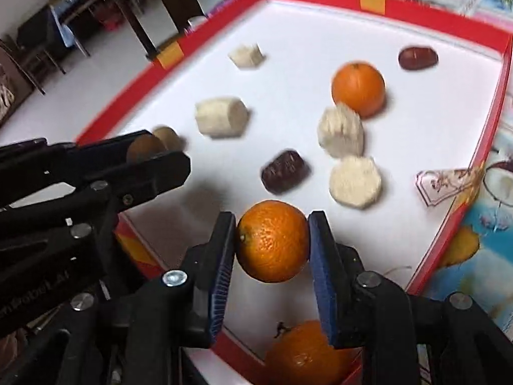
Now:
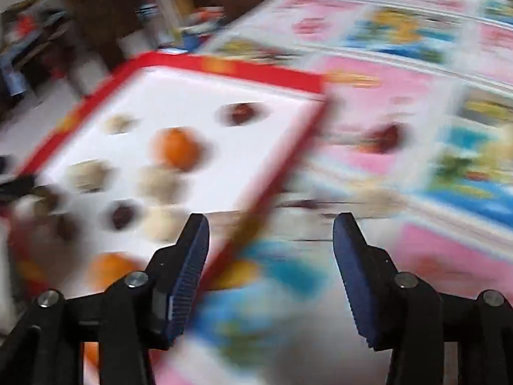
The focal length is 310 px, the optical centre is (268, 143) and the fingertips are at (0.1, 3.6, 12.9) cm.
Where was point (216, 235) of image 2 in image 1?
[458, 197]
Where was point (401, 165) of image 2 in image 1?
out of view
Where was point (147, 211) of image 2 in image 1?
[332, 166]
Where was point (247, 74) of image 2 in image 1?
[409, 16]
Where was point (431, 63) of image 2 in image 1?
out of view
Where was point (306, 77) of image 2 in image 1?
[485, 28]
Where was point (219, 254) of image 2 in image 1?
[456, 219]
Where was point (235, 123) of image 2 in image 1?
[409, 69]
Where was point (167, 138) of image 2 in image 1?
[345, 75]
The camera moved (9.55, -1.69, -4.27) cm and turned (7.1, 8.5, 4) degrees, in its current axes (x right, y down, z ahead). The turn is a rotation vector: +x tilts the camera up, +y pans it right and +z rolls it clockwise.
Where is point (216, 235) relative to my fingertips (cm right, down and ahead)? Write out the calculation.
Same point in image 1: (458, 197)
Lens distortion: too large to triangulate
Estimated depth ≈ 16.6 cm
Right of the camera ≈ -2.9 cm
Down from the camera ≈ 5.1 cm
From the fingertips = (right, down, depth) - fingertips = (-2.9, 5.1, 16.6) - (0.1, 3.6, 12.9) = (-3.0, 1.5, 3.7) cm
Would the fingertips close on that exact spot? no
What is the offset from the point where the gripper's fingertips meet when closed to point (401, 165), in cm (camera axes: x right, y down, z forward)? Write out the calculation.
Same point in image 1: out of view, so can't triangulate
Estimated depth ≈ 19.7 cm
Right of the camera ≈ 9.0 cm
Down from the camera ≈ 1.5 cm
From the fingertips = (right, down, depth) - fingertips = (9.0, 1.5, 19.7) - (0.1, 3.6, 12.9) = (8.9, -2.1, 6.8) cm
Would the fingertips close on that exact spot? no
